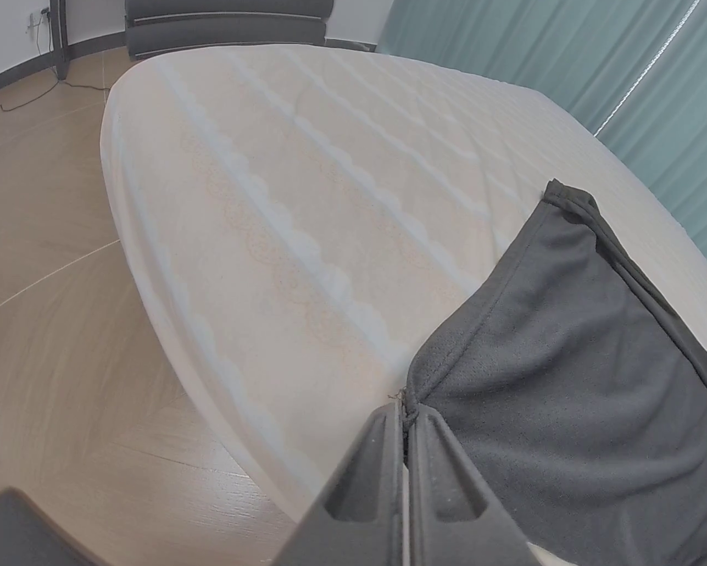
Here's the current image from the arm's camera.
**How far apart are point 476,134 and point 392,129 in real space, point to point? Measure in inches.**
6 in.

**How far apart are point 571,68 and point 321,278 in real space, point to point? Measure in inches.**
69 in.

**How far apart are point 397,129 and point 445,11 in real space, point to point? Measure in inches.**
76 in.

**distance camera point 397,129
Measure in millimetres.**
276 mm.

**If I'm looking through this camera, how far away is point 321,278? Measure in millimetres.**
161 mm.

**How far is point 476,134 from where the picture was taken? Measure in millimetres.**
336 mm.

